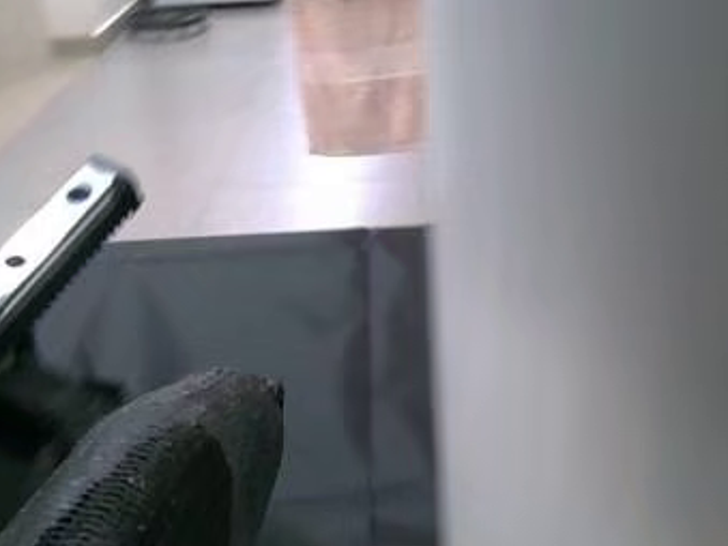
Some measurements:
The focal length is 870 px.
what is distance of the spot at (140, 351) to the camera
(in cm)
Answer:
The camera is 39.4 centimeters from the spot at (140, 351).
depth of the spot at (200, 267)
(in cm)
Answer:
The spot at (200, 267) sits about 44.1 centimeters away.
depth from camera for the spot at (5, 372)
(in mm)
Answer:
The depth is 194 millimeters.
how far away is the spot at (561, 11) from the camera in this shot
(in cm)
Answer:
About 3.8 centimeters.
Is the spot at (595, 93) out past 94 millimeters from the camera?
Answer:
no
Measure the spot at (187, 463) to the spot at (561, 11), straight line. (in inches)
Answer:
roughly 2.1 inches
